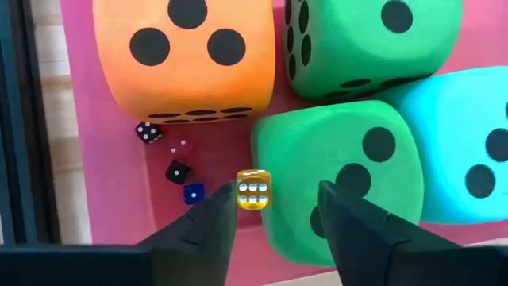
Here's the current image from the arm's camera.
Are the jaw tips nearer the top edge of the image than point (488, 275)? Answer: yes
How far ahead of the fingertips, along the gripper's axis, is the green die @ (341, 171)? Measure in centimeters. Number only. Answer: 1
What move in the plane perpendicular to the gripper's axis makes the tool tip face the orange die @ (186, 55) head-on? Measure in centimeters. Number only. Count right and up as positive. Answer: [-4, +5]
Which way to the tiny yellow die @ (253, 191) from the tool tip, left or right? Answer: left
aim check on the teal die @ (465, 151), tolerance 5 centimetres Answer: no
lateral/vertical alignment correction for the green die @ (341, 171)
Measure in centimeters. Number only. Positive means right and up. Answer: [+3, +0]
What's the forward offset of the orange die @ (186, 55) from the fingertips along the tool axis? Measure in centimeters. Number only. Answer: 2
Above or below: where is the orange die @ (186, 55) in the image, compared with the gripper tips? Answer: above
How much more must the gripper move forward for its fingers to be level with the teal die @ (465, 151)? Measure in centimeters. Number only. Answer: 2
